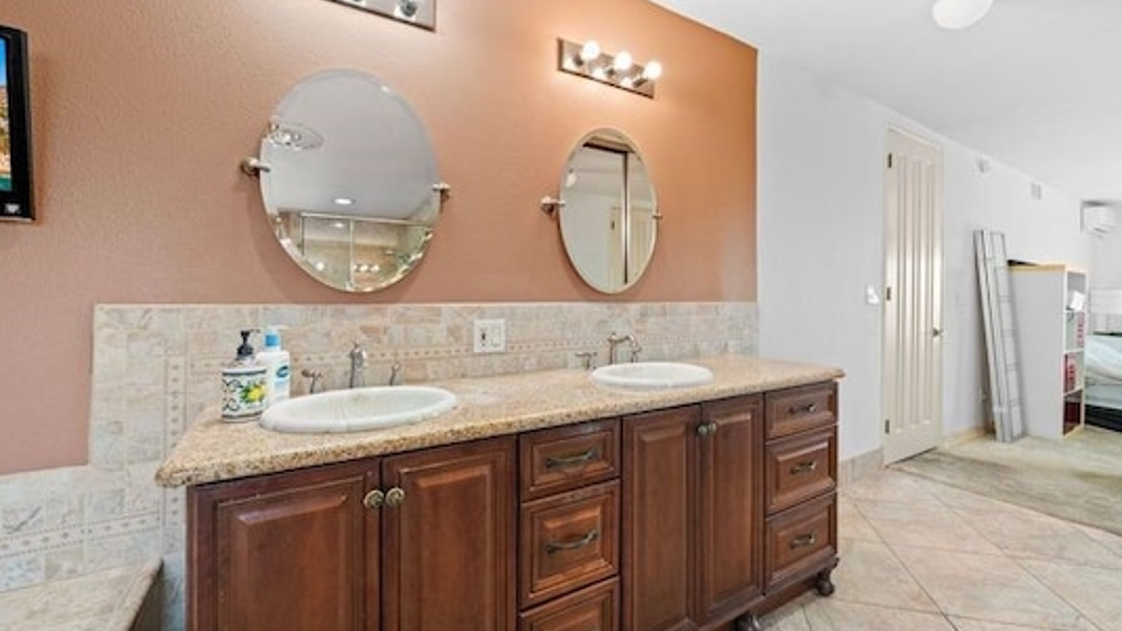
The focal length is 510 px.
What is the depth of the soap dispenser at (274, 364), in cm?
129.6
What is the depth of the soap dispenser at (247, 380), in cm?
118.7
